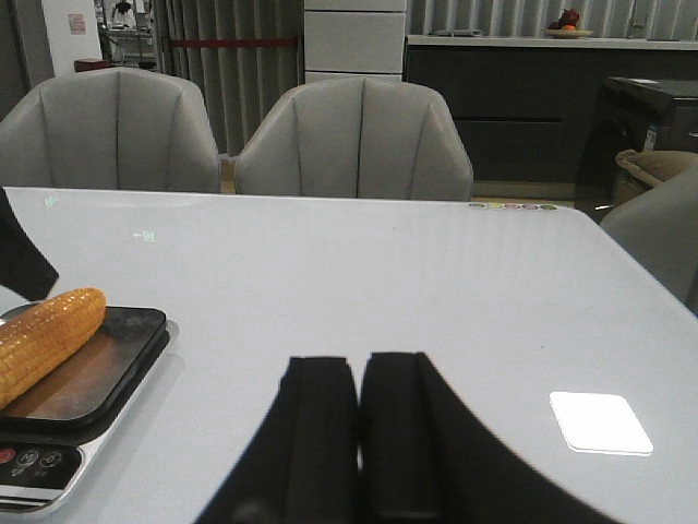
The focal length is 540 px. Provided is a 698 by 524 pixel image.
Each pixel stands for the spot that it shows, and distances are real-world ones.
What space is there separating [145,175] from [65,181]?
0.167m

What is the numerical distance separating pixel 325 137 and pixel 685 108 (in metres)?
1.112

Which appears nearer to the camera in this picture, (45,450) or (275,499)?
(275,499)

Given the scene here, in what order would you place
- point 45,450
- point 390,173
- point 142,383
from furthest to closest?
1. point 390,173
2. point 142,383
3. point 45,450

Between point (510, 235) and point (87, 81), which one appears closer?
point (510, 235)

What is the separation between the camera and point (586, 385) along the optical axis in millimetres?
436

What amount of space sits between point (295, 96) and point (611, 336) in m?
0.842

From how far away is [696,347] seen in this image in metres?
0.489

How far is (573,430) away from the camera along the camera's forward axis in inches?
15.25

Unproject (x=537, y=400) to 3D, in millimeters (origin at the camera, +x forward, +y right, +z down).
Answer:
(418, 148, 116)

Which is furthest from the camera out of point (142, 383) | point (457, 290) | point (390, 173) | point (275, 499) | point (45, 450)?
point (390, 173)

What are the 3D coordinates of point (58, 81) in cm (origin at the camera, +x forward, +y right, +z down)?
(114.8, -60.9, -35.5)

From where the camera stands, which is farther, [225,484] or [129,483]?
[129,483]

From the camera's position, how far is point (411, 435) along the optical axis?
0.088 metres

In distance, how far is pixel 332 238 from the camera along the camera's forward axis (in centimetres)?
72.1

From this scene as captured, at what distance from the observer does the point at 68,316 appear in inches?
15.08

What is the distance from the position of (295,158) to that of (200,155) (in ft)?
0.636

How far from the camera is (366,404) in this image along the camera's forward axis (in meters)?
0.098

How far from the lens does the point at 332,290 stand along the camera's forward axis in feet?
1.904

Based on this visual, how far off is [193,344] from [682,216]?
0.646 metres

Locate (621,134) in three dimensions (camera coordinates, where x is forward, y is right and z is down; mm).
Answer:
(1830, 930, -386)

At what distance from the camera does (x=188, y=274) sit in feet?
2.007
